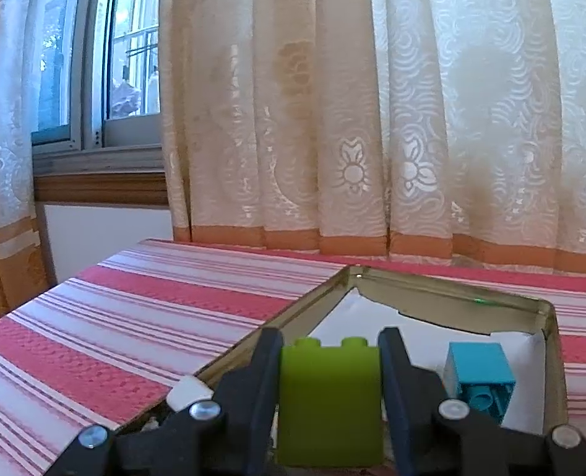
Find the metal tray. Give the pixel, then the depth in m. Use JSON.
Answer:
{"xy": [554, 365], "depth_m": 0.194}

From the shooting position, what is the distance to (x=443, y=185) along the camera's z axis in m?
0.458

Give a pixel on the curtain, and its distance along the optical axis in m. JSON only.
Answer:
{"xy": [464, 67], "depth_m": 0.426}

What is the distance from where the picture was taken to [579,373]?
0.238 metres

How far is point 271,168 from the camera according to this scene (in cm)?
51.6

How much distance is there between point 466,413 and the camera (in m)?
0.071

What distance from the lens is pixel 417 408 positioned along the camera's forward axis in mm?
77

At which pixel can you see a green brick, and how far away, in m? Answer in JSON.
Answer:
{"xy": [330, 405], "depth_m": 0.101}

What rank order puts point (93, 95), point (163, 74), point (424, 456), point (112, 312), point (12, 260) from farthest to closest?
1. point (93, 95)
2. point (12, 260)
3. point (163, 74)
4. point (112, 312)
5. point (424, 456)

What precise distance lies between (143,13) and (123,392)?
821mm

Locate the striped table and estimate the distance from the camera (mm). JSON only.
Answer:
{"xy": [30, 377], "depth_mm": 248}

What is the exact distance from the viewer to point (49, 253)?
79.5 centimetres

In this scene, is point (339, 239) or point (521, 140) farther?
point (339, 239)

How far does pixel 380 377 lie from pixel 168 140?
53.0cm

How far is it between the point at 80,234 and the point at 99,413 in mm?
633

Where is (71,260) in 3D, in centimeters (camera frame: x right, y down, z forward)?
(-52.3, 5.1, 77.9)

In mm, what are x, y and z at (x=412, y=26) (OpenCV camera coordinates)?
(138, -255, 387)

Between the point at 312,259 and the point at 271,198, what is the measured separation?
0.340 ft

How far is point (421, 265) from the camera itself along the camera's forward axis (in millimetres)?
492

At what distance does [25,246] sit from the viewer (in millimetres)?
703

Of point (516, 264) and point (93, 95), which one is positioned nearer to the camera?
point (516, 264)
